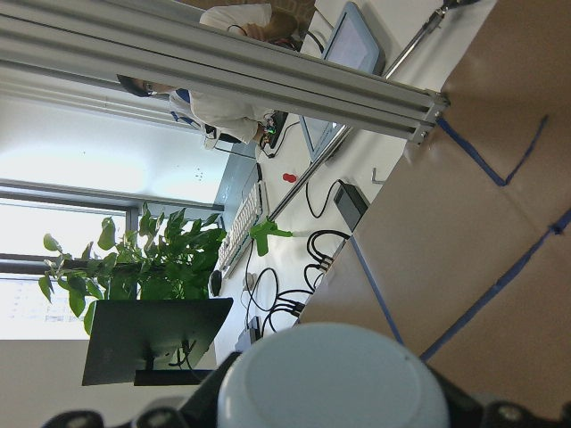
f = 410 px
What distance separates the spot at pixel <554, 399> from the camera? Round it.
~38 centimetres

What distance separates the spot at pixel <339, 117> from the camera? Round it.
~50 centimetres

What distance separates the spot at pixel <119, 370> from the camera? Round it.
~115 centimetres

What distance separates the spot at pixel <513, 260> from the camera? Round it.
~43 centimetres

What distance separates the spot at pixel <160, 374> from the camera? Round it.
~112 centimetres

